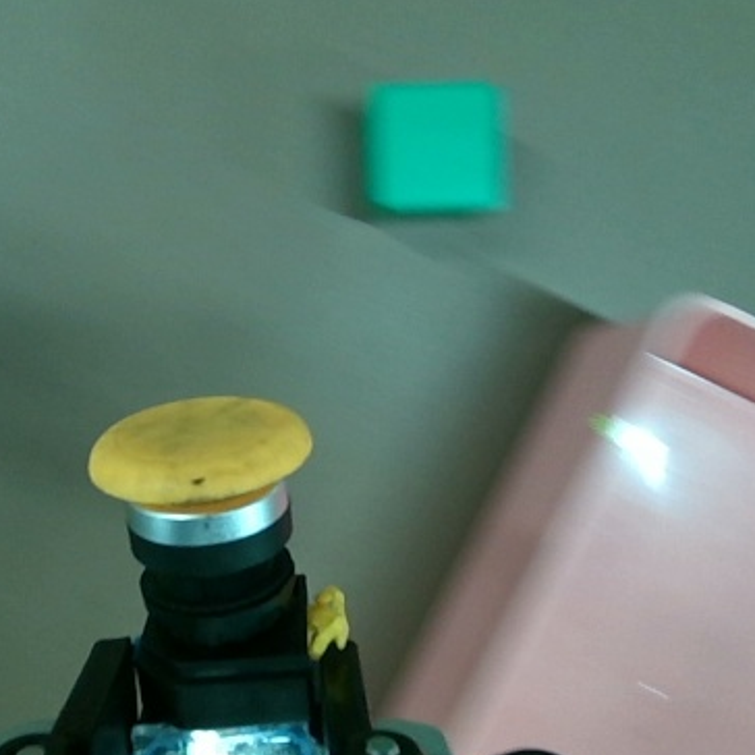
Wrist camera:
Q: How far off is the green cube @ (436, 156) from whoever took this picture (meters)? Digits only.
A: 0.321
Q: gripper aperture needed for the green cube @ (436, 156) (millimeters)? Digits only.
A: 55
